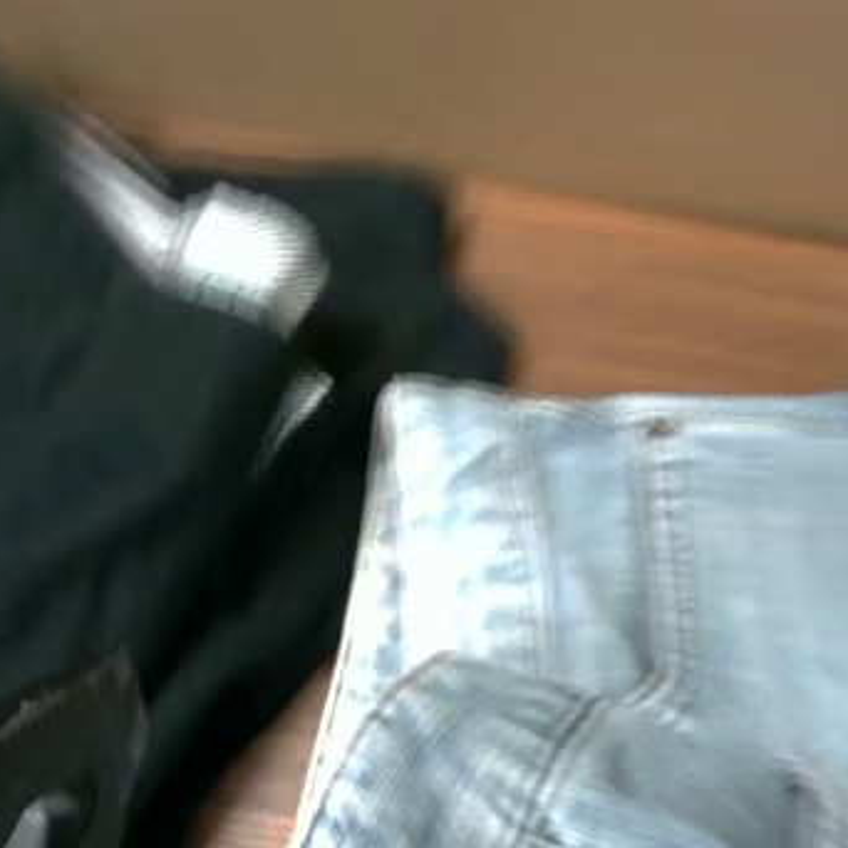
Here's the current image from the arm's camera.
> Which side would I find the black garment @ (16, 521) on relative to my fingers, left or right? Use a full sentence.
In this image, the black garment sits on the gripper's left.
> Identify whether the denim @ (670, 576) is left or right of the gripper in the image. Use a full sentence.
Horizontally, the denim @ (670, 576) is offset from the gripper to the right.
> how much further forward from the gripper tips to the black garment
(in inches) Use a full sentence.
The forward distance from the fingertips along the approach axis to the black garment is 4.0 inches.
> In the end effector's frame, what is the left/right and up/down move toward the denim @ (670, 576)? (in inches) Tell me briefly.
Move 1.7 inches right and 3.7 inches down.
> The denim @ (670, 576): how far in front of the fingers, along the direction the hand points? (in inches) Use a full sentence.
Measured along the approach axis, the fingertips are short of the denim @ (670, 576) by 5.5 inches.
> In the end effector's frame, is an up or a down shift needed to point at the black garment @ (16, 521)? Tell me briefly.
Move down.
